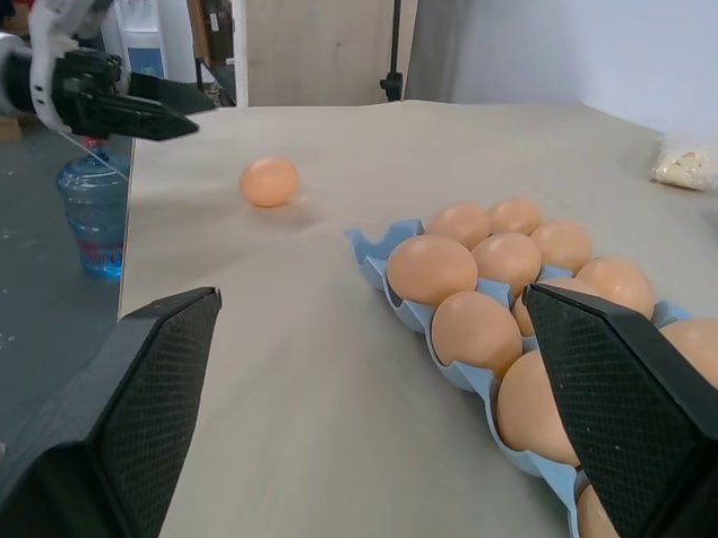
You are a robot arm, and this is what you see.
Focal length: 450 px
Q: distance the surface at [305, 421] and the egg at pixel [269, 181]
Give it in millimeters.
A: Roughly 225 millimetres.
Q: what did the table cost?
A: Can't tell from a photo.
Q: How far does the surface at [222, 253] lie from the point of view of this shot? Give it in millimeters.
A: Roughly 316 millimetres.
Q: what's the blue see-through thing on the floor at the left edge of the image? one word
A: Jug
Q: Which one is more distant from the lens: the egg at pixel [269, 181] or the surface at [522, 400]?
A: The egg at pixel [269, 181].
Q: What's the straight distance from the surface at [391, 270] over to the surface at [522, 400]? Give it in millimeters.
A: Roughly 98 millimetres.
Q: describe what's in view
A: A light-coloured table holds a blue carton of brown eggs and one egg on its own, with black gripper fingers in the foreground, another robot gripper at the upper left and a big blue water jug on the floor.
